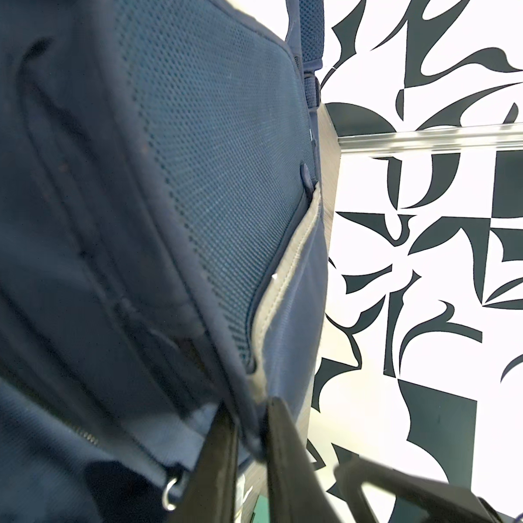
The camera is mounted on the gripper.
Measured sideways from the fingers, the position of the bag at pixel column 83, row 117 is 29 mm left.
